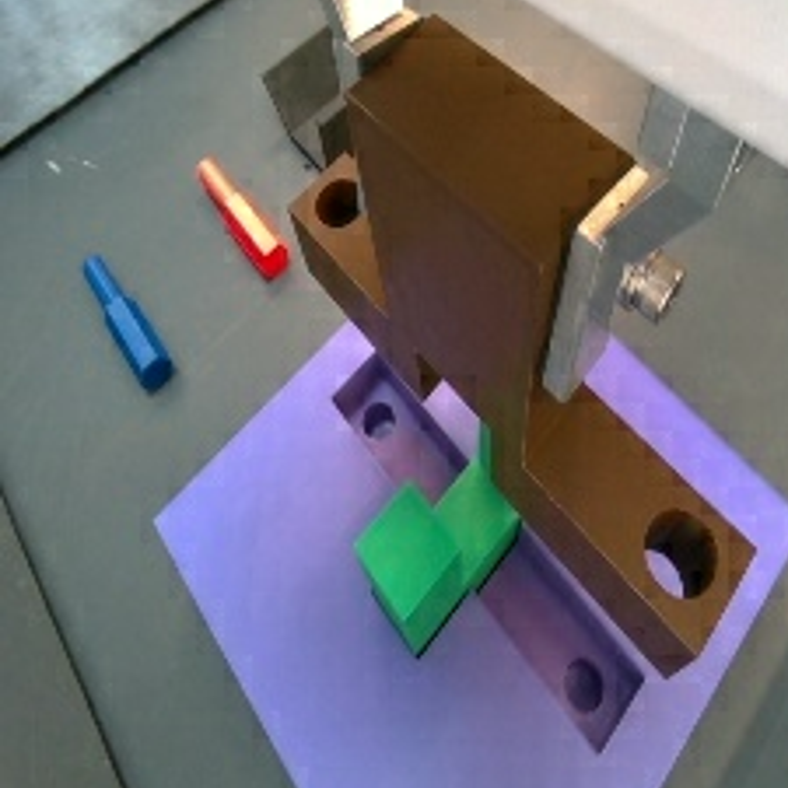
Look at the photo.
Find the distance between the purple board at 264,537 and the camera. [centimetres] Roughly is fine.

~27 centimetres.

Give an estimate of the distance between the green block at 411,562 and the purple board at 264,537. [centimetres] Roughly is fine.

~10 centimetres.

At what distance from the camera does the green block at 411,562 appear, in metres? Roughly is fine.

~0.21 metres.

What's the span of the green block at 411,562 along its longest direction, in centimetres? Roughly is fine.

~5 centimetres.

